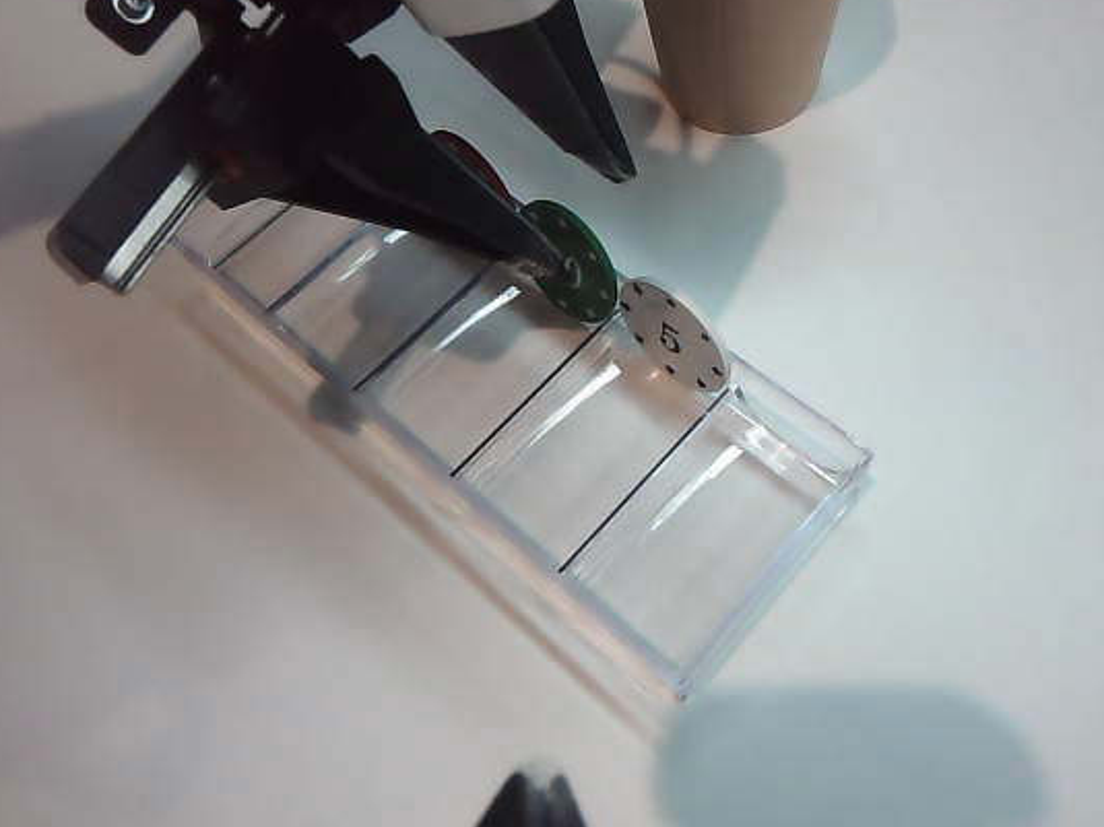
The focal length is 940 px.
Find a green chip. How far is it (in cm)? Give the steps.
Location: (582, 291)
Edge pixels: (537, 200), (597, 319)
Size in the image = √((597 − 537)² + (319 − 200)²) = 133 px
Real size ≈ 3.8 cm
Distance = focal length × real size / size in the image = 940 × 3.8 / 133 = 26.9 cm
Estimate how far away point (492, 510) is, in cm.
25.9
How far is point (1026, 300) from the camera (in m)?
0.27
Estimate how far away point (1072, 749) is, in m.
0.22
